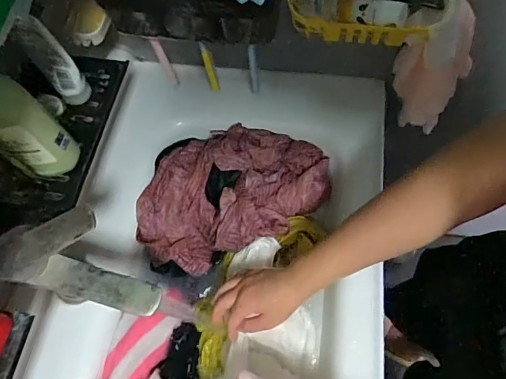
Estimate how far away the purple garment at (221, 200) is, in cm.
67.8
